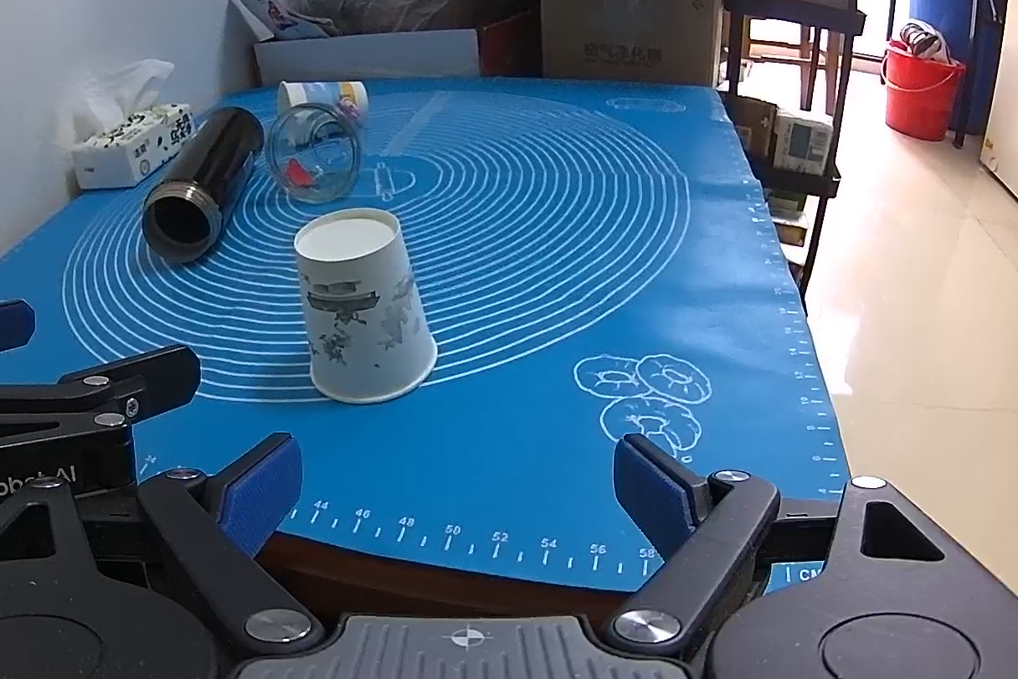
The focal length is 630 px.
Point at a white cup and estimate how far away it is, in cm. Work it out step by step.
Location: (369, 337)
Opposite edges: (353, 208), (379, 401)
Apparent size = √((379 − 353)² + (401 − 208)²) = 195 px
Actual size ≈ 9.5 cm
Distance from the camera = focal length × actual size ÷ apparent size = 630 × 9.5 ÷ 195 = 30.7 cm
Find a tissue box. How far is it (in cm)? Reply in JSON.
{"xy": [123, 156], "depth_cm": 56.5}
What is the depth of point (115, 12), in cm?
60.7
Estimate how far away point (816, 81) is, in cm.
183.4
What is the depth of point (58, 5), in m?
0.52
